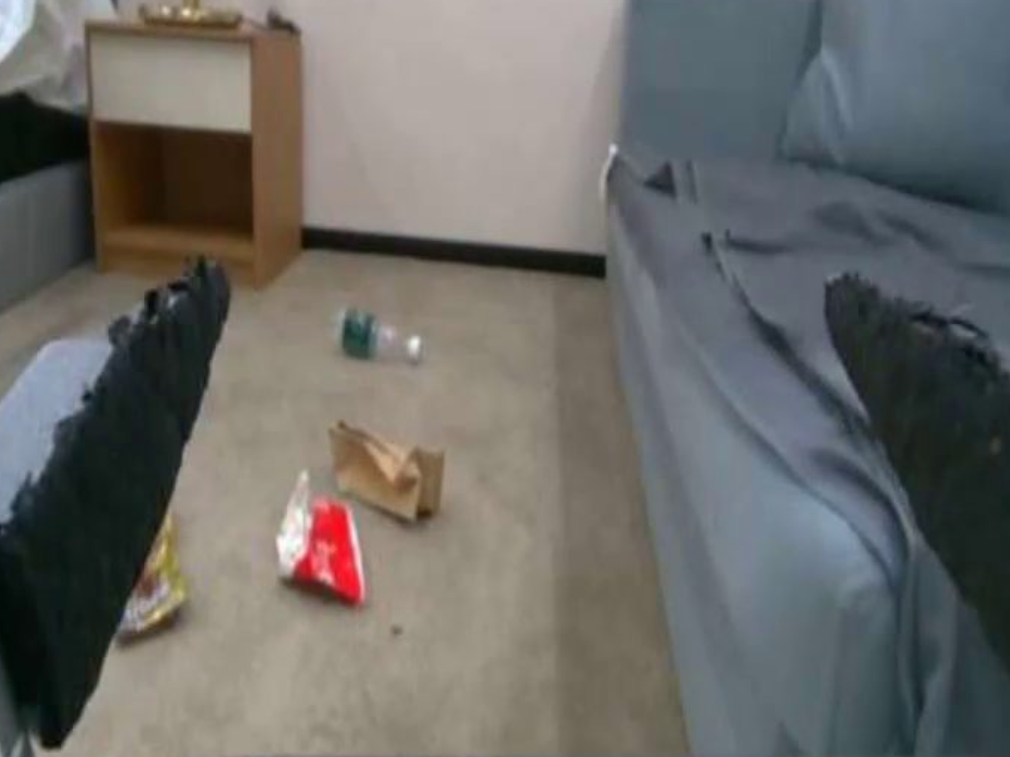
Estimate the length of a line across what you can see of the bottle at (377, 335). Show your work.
Physical span ≈ 17.0 cm
Endpoints: (334, 332), (422, 339)
Span in the image = √((422 - 334)² + (339 - 332)²) = 88 px
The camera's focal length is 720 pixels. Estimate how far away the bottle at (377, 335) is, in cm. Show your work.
Distance from the camera = focal length × physical span / span in the image = 720 × 17.0 / 88 = 139.1 cm
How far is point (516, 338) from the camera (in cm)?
155.2
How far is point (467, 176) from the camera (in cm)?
194.1
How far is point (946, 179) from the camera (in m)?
1.177
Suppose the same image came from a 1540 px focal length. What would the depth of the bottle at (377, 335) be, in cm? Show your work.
Distance from the camera = focal length × physical span / span in the image = 1540 × 17.0 / 88 = 297.5 cm
